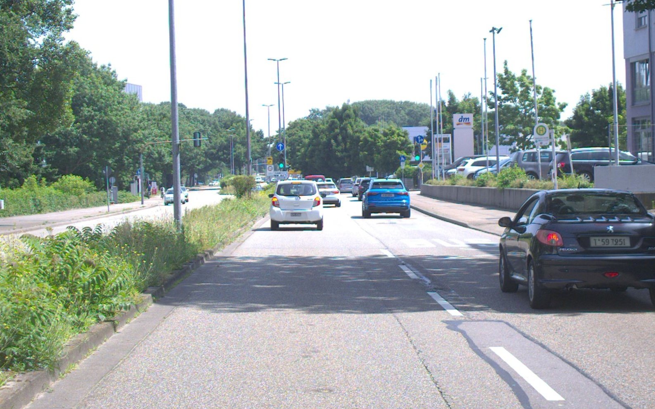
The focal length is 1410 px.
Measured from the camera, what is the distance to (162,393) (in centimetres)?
994

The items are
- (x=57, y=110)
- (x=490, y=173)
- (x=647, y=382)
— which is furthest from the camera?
(x=490, y=173)

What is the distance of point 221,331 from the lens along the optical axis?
45.6ft

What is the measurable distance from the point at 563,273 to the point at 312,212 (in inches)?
1058

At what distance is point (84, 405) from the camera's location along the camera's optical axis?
9.48 metres

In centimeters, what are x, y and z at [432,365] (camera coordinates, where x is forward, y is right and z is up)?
(1150, 86, -130)

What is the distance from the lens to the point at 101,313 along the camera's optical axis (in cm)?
1316

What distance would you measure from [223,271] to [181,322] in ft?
27.5

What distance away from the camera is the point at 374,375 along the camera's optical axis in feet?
35.7

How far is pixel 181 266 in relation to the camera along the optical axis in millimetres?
20920

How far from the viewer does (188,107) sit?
101ft

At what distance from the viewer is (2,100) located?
188ft

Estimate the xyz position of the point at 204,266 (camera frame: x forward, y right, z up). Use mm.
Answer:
(23102, -2015, -1011)

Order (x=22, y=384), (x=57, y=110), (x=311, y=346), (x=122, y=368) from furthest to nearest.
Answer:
(x=57, y=110) → (x=311, y=346) → (x=122, y=368) → (x=22, y=384)

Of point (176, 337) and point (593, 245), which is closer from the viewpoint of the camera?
point (176, 337)

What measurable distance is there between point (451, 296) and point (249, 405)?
9.02m

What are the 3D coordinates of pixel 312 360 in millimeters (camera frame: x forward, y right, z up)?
(11742, -126, -1292)

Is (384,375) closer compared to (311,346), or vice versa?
(384,375)

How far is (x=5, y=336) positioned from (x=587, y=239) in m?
7.31

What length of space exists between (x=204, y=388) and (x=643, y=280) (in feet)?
21.1

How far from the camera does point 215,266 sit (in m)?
24.3

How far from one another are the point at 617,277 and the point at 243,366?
17.5ft
